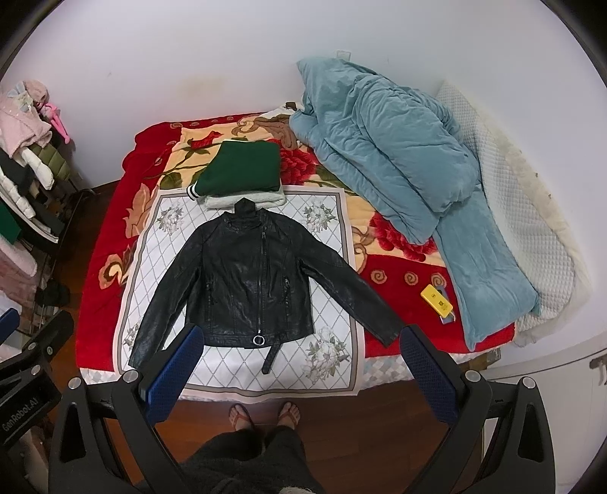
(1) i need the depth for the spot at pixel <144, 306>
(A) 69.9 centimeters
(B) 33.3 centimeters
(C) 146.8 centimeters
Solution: A
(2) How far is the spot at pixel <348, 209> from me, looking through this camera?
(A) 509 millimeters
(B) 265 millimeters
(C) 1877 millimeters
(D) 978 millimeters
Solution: D
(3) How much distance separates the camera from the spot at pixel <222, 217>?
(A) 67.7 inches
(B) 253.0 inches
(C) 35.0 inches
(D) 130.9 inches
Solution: C
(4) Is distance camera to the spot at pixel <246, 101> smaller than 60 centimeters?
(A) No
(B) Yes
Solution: A
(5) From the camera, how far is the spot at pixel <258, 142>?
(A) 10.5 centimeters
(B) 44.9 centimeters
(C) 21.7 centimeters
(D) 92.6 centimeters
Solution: D
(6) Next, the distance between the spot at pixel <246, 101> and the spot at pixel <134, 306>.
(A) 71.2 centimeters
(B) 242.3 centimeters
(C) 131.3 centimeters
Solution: C
